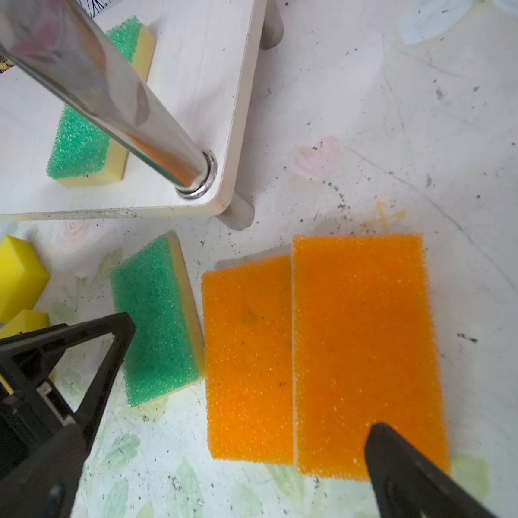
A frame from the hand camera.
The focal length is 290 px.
Which one, the light green sponge located at [151, 283] or the yellow sponge located at [15, 277], is not the rightmost of the two? Answer: the yellow sponge
Which way does the light green sponge located at [151, 283] slide in the picture if it's pulled away from the orange sponge located at [367, 380], right or left? Answer: left
If a vertical line swept across the image from left to right, which would it hit last: the yellow sponge located at [15, 277] or the orange sponge located at [367, 380]? Answer: the orange sponge
To drag a selection box from the center of the orange sponge located at [367, 380] to the center of the light green sponge located at [151, 283] in top-origin pixel coordinates, would the y displacement be negative or positive? Answer: negative
